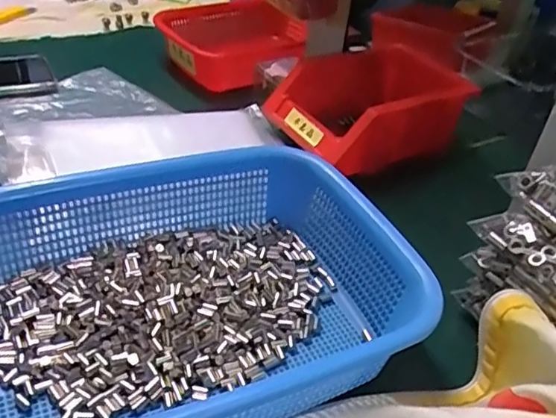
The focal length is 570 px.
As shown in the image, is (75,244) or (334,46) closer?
(75,244)

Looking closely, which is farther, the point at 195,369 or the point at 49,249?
the point at 49,249

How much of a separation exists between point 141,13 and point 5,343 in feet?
1.945

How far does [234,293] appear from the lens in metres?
0.405

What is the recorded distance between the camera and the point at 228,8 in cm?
79.8

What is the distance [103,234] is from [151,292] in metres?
0.067

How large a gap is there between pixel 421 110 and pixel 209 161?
0.226 m

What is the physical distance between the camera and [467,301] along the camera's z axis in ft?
1.424

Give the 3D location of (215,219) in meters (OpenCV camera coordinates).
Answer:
(-0.050, 0.009, 0.464)

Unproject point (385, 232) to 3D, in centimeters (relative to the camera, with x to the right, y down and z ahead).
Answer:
(7.4, 1.6, 39.3)

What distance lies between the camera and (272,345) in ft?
1.271

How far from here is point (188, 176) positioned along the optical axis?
1.445 ft

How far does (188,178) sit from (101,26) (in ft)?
1.486

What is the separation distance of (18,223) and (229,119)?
280mm

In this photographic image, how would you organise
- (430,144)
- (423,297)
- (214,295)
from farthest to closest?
(430,144)
(214,295)
(423,297)

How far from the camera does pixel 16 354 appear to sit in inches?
13.79

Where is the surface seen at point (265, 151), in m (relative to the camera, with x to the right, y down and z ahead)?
(-0.010, -0.045, 0.453)

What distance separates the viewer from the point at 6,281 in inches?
15.63

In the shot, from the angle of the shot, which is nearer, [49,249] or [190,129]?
[49,249]

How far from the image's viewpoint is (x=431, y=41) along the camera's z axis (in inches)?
29.14

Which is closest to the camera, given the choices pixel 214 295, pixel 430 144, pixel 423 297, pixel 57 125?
pixel 423 297

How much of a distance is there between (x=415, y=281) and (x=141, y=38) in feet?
2.080

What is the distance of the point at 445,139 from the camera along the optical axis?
0.600m
